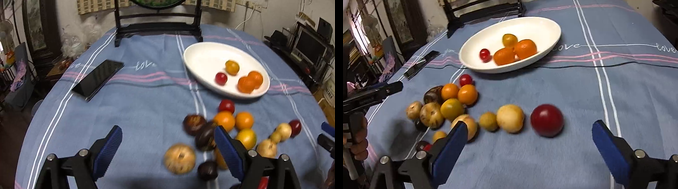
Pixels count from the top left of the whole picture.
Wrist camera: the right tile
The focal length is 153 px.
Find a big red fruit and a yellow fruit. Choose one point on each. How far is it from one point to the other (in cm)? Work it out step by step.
Big red fruit: at (547, 120), depth ≈ 16.8 cm
Yellow fruit: at (509, 40), depth ≈ 34.2 cm
Offset in the image plane ≈ 15.0 cm
Depth offset = 34.2 - 16.8 = 17.4 cm
Distance = √(offset in the image plane² + depth offset²) = √(15.0² + 17.4²) = 23.0 cm
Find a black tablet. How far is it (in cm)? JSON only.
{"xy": [421, 63], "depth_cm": 43.4}
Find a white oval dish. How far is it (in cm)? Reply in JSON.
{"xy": [473, 46], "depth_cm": 40.2}
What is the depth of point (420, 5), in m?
1.262
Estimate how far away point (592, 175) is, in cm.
13.1
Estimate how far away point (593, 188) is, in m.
0.119
